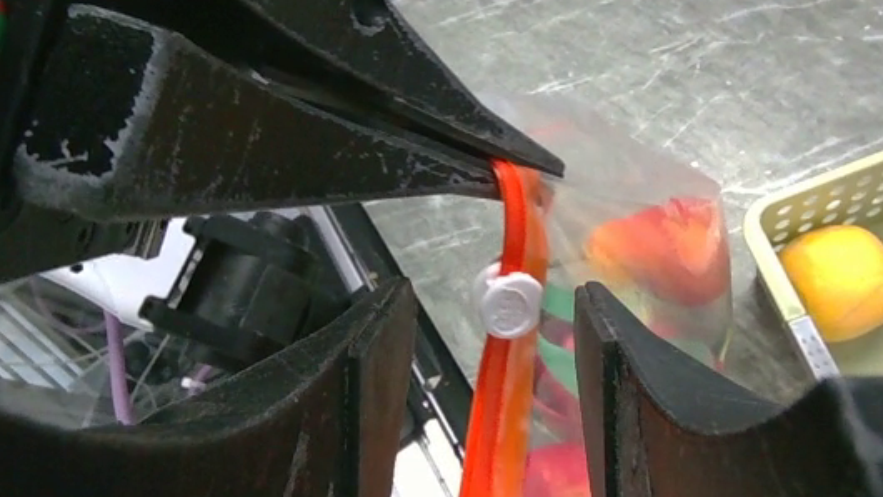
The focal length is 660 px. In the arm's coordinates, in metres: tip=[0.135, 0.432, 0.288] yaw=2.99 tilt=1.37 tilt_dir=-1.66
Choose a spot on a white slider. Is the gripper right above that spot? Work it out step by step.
White slider: at (508, 304)
Spot straight below the gripper: (505, 287)
Offset right in the image ≈ 0.001 m
Offset up in the image ≈ -0.004 m
Image right, in the arm's axes = (cos(yaw), sin(yaw)) = (cos(2.99), sin(2.99)) = (-0.989, 0.151)
Image up, in the arm's axes = (-sin(yaw), cos(yaw)) = (-0.151, -0.989)
Move = offset right × image right + offset up × image up = 0.001 × (-0.989, 0.151) + (-0.004) × (-0.151, -0.989) = (0.000, 0.004) m
New position = tip + move = (0.135, 0.432) + (0.000, 0.004) = (0.135, 0.436) m
Distance to move = √(0.000² + 0.004²) = 0.004 m
Lined up (within 0.02 m)? 0.004 < 0.02, so yes
